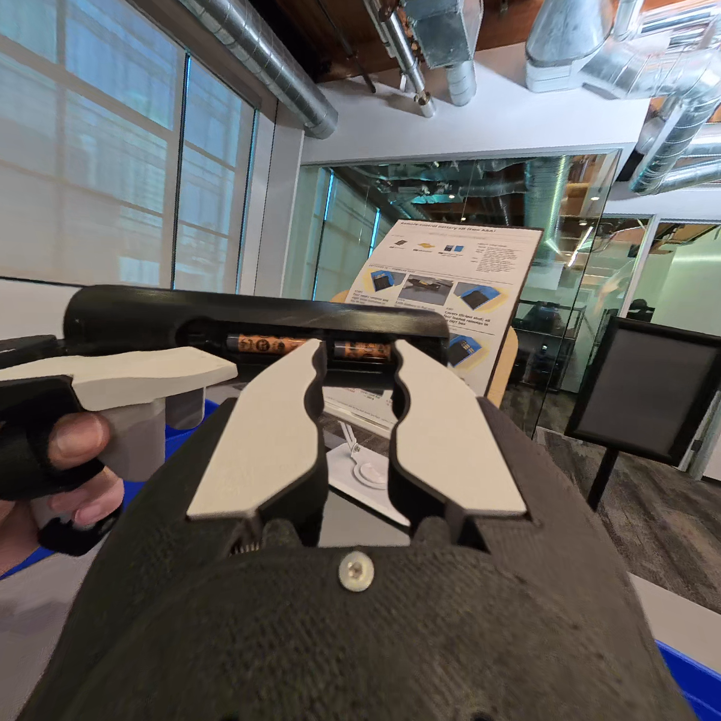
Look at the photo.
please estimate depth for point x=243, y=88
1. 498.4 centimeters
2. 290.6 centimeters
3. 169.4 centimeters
2
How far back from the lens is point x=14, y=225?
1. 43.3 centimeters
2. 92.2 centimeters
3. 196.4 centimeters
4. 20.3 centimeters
3
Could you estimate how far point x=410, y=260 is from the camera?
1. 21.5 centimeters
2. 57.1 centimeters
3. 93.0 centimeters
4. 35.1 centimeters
2
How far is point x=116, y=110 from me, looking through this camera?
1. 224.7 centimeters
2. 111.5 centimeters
1
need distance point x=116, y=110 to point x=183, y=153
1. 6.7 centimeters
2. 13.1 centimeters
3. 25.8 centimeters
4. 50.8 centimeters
4
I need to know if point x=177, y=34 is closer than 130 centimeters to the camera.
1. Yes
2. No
2
